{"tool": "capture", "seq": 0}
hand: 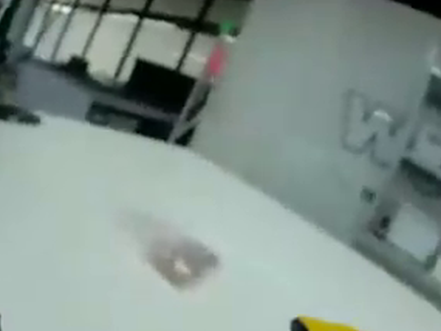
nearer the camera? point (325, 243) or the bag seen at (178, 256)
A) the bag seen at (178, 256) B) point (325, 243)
A
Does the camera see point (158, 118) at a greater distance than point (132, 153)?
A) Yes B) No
A
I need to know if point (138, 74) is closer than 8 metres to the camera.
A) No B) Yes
B
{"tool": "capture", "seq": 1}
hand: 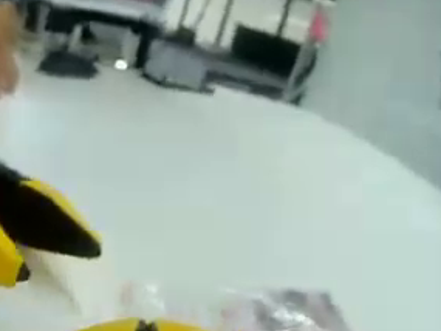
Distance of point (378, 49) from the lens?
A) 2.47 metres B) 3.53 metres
A
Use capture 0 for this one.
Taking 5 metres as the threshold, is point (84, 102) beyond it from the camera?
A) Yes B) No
B
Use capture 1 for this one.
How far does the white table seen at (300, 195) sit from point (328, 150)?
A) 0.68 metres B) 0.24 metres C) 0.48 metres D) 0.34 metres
D
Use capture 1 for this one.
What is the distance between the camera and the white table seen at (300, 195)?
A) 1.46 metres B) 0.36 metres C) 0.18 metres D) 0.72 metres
B
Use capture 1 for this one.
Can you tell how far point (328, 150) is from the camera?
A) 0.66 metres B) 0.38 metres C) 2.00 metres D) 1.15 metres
A
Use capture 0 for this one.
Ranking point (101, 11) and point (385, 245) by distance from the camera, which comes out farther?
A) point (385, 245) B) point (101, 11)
B
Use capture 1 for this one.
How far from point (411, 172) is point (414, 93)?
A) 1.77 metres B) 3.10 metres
A
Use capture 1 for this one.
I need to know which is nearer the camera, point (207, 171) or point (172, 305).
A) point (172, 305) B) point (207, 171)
A
